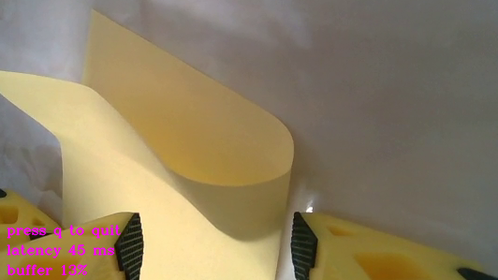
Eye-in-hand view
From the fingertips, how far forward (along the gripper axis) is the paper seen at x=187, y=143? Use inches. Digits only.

1.2

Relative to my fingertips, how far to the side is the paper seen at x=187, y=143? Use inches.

left 0.4

